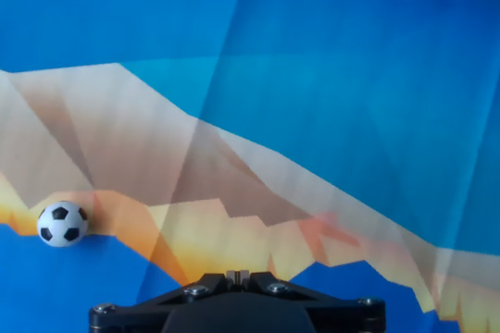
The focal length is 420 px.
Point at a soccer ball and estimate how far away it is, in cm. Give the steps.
Location: (62, 223)
Endpoints: (62, 202), (62, 246)
Span in pixels = 246 - 202 = 44 px
Actual span: about 3.3 cm
Distance from the camera = focal length * actual span / span in pixels = 420 * 3.3 / 44 = 31.5 cm
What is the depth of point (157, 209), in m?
0.342
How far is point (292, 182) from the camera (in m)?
0.344
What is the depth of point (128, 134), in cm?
34.6
